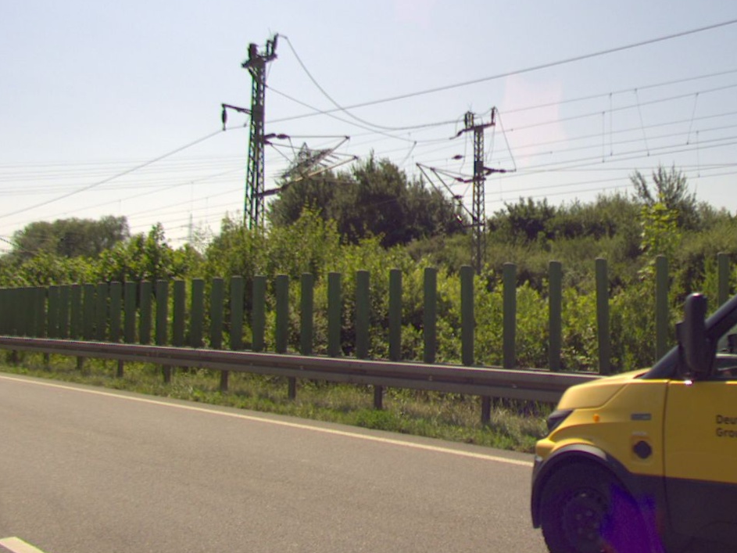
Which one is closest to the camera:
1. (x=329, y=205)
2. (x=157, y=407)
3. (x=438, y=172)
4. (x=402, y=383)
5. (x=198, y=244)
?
(x=402, y=383)

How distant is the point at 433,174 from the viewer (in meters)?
36.2

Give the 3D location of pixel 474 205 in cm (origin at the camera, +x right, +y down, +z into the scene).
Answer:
(540, -352, 3913)

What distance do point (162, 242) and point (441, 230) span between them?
3628 cm

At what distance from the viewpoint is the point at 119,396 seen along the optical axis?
545 inches

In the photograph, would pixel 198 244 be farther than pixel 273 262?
Yes

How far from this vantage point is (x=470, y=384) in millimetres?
8942

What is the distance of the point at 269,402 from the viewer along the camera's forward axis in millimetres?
11842

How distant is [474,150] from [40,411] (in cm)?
3012

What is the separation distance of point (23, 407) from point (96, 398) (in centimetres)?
116

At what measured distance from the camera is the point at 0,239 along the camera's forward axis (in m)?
76.0

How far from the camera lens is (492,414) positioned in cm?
1191

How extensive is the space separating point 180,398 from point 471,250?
35.9 m

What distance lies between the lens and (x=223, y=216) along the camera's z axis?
71.0ft

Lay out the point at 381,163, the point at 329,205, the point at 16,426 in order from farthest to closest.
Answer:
the point at 329,205 → the point at 381,163 → the point at 16,426

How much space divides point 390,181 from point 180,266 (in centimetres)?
3936

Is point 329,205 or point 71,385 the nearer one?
point 71,385

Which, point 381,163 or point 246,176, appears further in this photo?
point 381,163

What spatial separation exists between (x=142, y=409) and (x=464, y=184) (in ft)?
96.1

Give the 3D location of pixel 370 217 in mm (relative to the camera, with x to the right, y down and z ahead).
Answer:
(357, -4481, 61667)

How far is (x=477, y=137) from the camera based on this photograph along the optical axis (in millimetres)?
39192

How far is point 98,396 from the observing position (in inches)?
544

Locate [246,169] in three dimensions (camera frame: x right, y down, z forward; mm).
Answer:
(-4465, -3937, 30672)
